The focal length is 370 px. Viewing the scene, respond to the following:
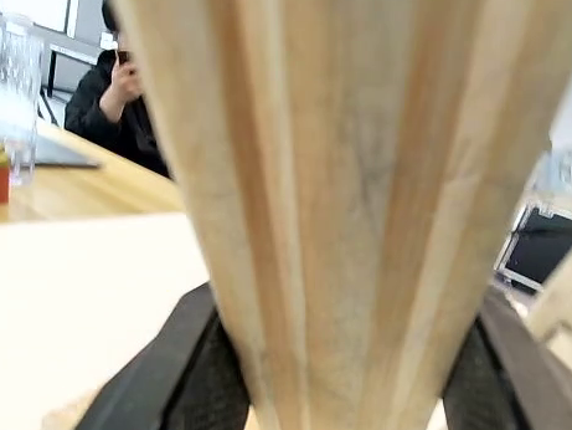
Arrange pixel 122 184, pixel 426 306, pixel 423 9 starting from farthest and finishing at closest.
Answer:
pixel 122 184
pixel 426 306
pixel 423 9

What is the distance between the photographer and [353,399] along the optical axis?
6.9 centimetres

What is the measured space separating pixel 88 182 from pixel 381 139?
714 millimetres

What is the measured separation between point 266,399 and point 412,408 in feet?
0.10

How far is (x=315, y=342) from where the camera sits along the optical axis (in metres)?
0.06

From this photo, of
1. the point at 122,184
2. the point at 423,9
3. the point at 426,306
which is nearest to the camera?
the point at 423,9

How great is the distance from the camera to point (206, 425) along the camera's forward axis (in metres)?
0.07

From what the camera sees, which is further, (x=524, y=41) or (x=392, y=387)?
(x=392, y=387)

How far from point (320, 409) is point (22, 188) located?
0.62 metres

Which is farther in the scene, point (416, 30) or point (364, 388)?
point (364, 388)

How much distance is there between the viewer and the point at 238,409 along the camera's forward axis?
0.08 metres

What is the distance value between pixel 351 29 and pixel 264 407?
7.3cm

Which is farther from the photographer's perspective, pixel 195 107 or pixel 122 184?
pixel 122 184

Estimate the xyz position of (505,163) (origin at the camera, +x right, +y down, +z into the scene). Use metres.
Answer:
(0.026, -0.006, 0.043)

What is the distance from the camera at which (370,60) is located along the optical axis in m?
0.04

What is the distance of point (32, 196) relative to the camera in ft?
1.82

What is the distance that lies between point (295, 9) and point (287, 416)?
7.3 cm

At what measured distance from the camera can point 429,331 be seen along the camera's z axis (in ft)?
0.19

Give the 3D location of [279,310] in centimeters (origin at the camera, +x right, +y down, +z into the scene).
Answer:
(-0.1, 1.5, 6.0)

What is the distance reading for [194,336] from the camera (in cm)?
6.7

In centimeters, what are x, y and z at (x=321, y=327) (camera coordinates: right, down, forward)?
(0.6, 1.8, 6.0)

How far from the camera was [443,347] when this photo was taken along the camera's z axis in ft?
0.20
